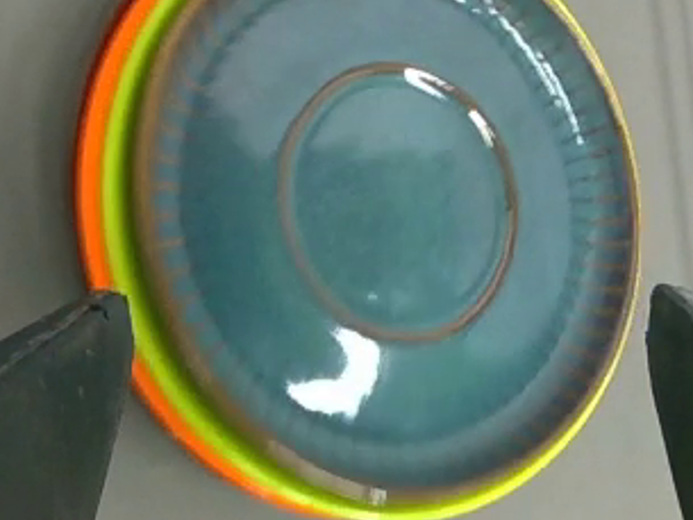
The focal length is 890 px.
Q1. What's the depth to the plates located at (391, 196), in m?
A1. 0.220 m.

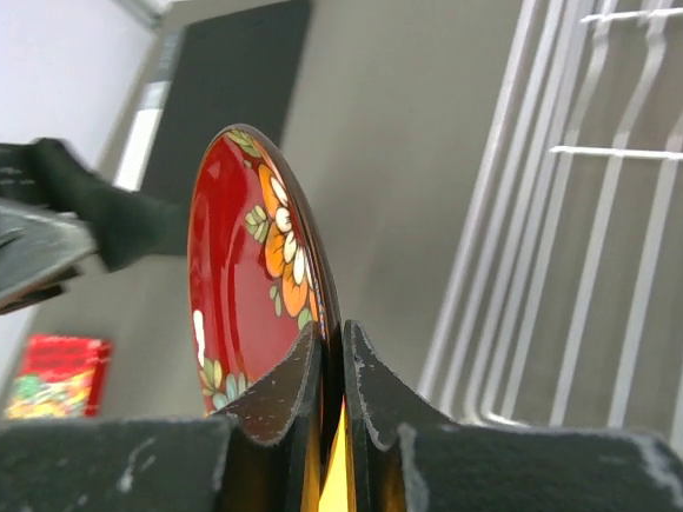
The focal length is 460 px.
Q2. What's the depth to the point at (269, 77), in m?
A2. 0.528 m.

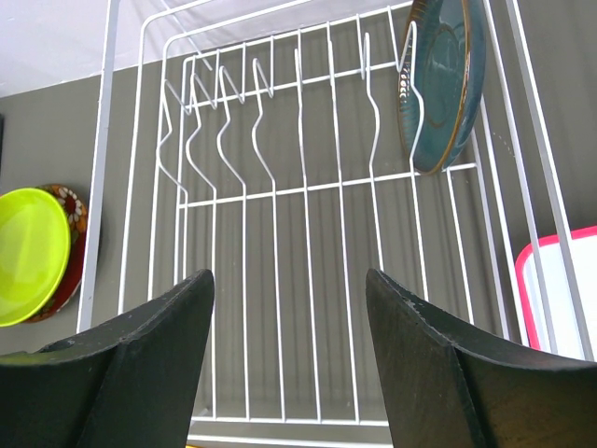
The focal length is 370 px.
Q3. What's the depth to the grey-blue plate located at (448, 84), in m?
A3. 0.251 m.

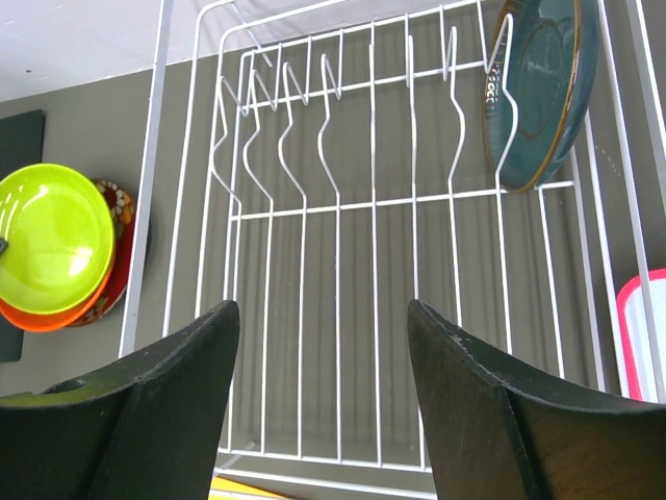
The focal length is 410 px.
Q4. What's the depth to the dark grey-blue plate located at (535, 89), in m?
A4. 0.253 m.

